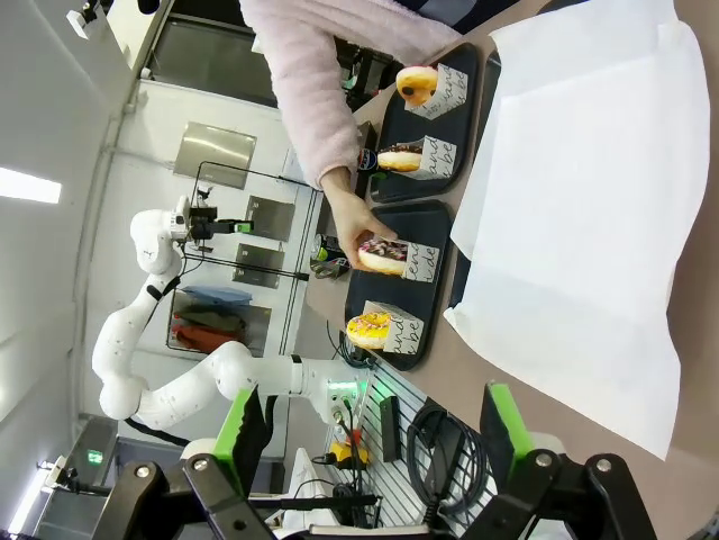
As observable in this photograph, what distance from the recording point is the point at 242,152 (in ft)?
13.081

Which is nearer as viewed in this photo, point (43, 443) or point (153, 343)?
point (43, 443)

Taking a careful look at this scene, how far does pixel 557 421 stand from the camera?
0.339 metres

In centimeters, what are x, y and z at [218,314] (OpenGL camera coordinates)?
(-152.9, -39.2, -420.0)

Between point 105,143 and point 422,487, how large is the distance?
426.5 centimetres

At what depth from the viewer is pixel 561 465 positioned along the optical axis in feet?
0.283

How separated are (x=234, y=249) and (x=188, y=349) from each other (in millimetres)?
1209

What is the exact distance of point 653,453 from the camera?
0.234 meters

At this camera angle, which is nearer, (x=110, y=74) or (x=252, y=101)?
(x=110, y=74)

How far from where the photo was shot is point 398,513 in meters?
0.819

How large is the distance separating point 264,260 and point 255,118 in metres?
1.513

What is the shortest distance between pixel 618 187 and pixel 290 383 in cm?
98.1

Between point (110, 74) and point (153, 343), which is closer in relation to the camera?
point (110, 74)

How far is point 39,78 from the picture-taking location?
2.007 m

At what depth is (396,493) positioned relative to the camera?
0.845 meters

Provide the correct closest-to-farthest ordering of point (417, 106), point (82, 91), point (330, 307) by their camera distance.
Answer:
point (417, 106), point (330, 307), point (82, 91)

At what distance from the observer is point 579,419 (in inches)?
12.44

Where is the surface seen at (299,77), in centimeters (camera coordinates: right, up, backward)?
(-10.8, 35.5, -65.5)

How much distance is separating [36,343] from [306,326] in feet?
9.085

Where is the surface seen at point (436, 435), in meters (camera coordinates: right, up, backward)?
(0.146, -0.303, -0.734)

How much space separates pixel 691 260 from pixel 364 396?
91.3cm

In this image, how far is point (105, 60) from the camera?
283.8cm

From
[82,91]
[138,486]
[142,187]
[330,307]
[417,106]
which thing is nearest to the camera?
[138,486]
